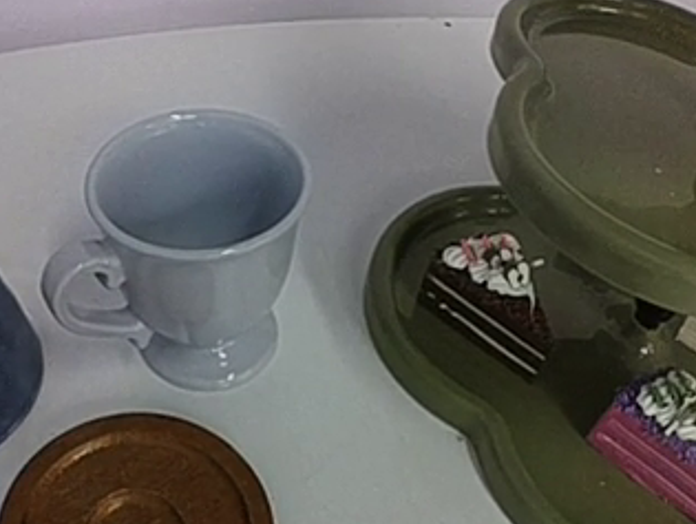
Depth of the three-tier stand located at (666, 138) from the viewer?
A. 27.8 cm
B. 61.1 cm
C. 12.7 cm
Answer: A
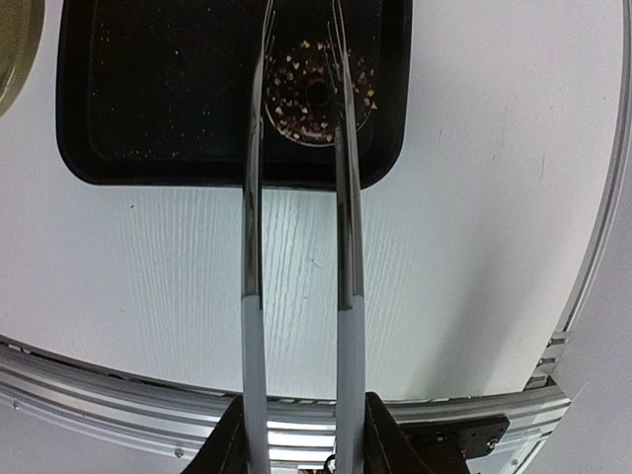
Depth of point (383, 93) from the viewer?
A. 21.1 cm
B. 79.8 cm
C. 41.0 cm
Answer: A
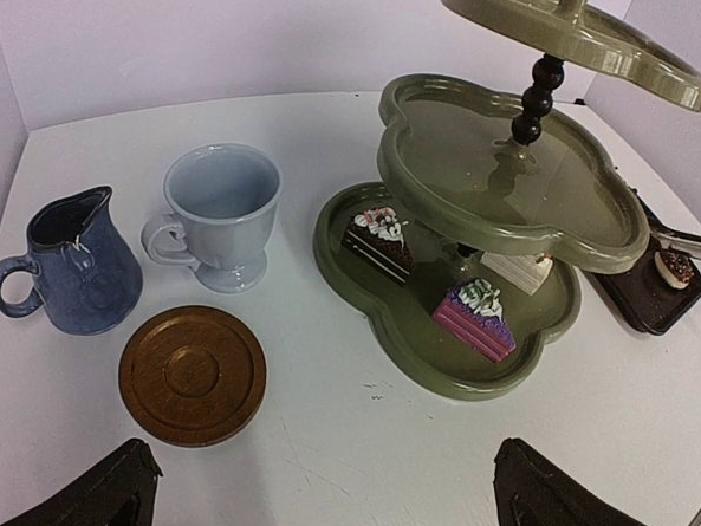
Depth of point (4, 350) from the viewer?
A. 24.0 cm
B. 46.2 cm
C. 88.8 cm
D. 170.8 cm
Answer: A
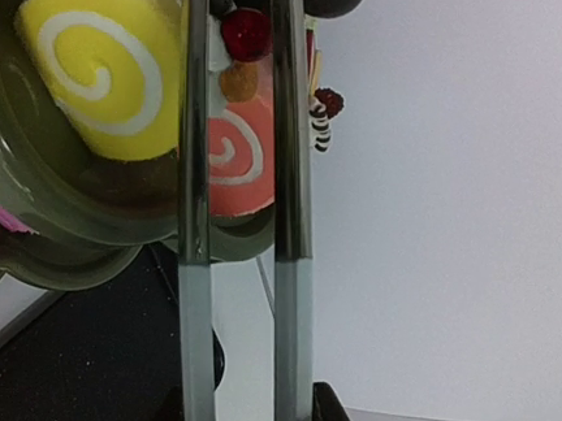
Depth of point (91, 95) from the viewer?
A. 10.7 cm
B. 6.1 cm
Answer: A
